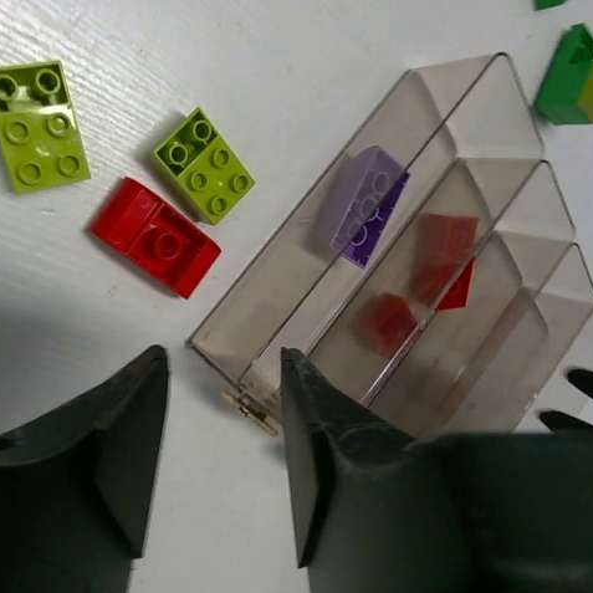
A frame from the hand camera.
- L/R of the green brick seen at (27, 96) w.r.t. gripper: left
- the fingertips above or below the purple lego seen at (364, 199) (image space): below
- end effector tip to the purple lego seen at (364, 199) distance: 17 cm
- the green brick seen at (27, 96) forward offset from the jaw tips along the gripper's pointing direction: 10 cm
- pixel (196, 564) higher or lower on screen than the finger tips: lower
